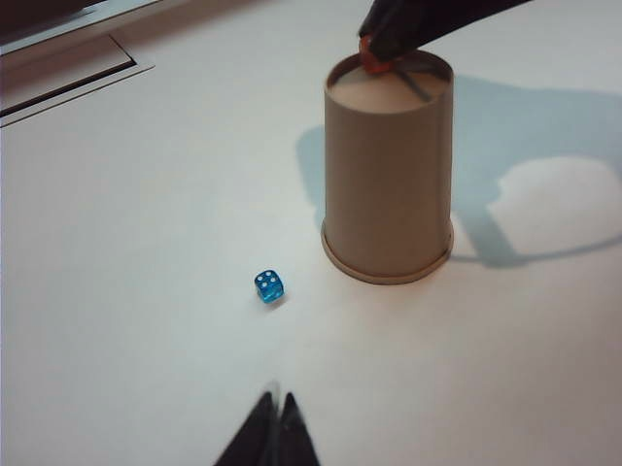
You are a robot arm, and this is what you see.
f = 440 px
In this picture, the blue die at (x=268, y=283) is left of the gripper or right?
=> left
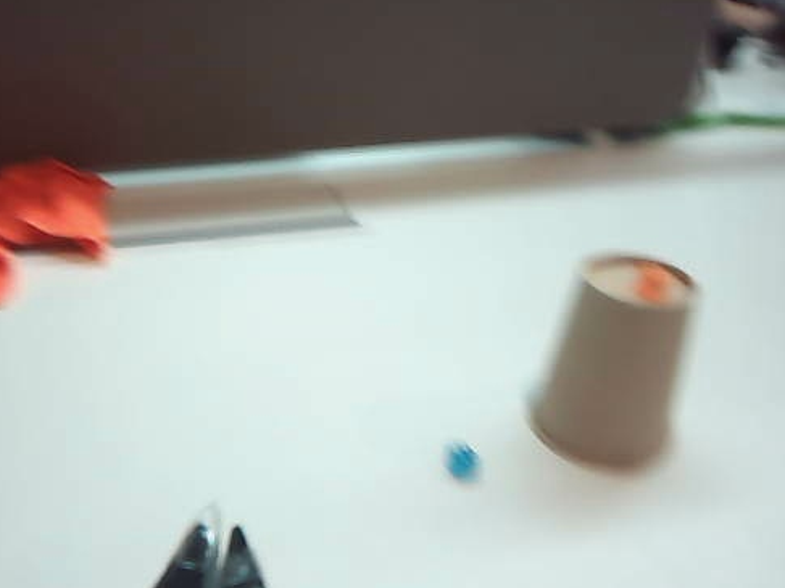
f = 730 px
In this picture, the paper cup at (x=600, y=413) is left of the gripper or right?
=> right
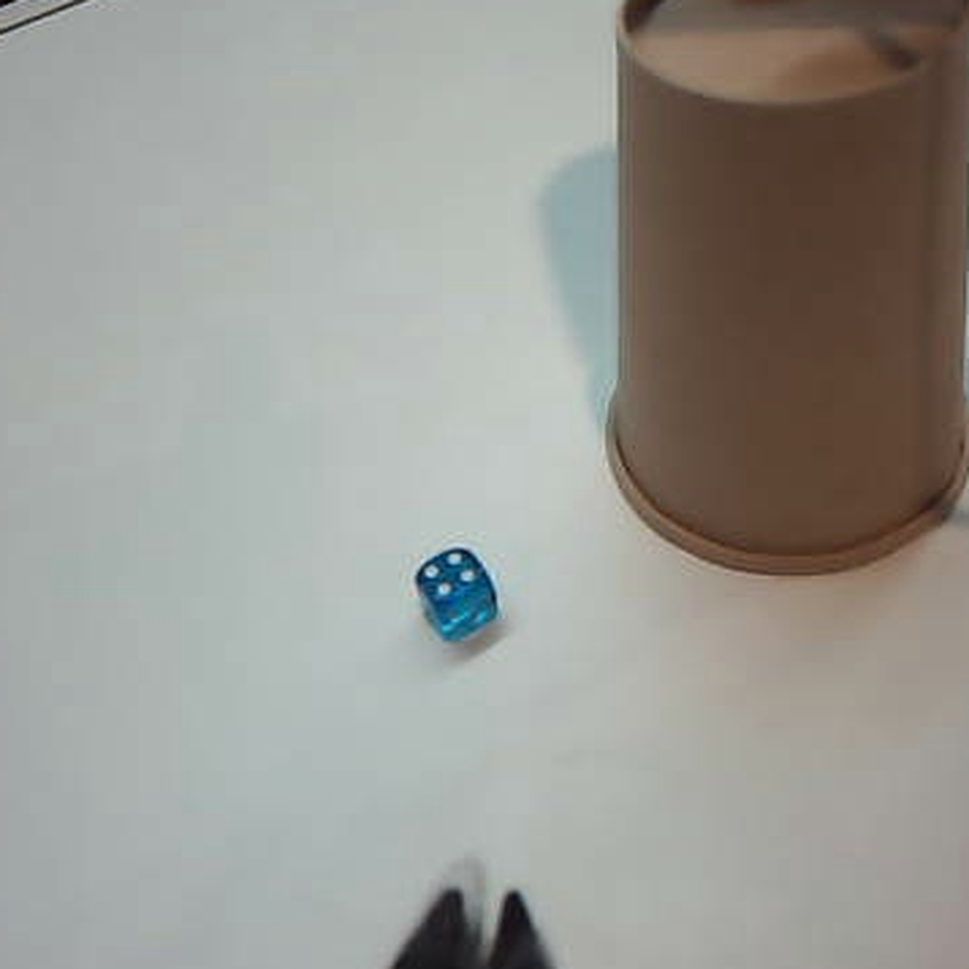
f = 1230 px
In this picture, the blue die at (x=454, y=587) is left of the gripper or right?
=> left
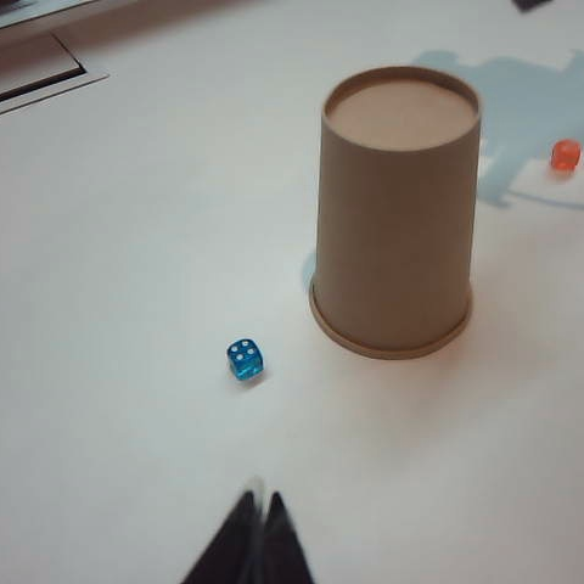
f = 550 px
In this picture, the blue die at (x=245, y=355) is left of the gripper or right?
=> left
